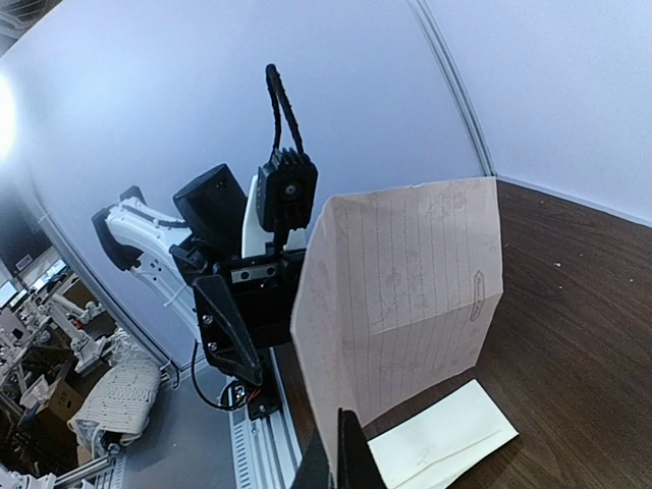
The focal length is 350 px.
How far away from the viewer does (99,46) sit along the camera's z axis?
21.11 inches

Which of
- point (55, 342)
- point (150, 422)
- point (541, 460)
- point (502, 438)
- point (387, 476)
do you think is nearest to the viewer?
point (541, 460)

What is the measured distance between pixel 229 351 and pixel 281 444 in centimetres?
38.5

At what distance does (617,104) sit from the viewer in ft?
1.337

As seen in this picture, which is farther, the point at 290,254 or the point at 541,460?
the point at 541,460

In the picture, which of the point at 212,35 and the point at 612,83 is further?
the point at 212,35

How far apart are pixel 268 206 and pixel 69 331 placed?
1.380 m

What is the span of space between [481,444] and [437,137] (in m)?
0.720

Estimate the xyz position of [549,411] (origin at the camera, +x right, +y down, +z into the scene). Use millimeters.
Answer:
(270, 208, 332)

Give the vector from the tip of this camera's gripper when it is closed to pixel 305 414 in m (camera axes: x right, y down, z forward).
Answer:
(-0.045, 0.235, 0.441)

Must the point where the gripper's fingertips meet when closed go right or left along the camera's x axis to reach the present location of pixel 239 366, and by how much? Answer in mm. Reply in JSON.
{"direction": "left", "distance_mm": 55}

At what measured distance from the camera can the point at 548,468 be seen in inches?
10.88

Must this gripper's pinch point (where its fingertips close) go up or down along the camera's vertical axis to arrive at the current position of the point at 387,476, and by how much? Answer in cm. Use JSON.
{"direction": "down", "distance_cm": 24.9}

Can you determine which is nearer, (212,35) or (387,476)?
(387,476)

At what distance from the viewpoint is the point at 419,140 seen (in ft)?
2.705

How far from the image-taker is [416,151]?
0.832 meters

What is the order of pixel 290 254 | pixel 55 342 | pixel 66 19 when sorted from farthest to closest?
1. pixel 55 342
2. pixel 66 19
3. pixel 290 254

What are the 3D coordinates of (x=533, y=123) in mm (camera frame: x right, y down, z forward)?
(442, -259, 636)

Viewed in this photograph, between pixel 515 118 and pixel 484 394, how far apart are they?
1.977ft

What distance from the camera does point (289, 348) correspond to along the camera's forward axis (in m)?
0.702

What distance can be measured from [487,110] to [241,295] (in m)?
0.780

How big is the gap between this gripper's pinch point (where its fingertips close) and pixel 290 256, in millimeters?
171

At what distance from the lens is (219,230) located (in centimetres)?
29.6

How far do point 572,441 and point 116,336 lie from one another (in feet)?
4.044

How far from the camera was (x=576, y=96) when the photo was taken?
1.590ft

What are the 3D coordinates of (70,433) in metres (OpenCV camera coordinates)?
(-2.127, 1.563, 1.962)

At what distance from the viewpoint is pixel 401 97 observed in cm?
77.6
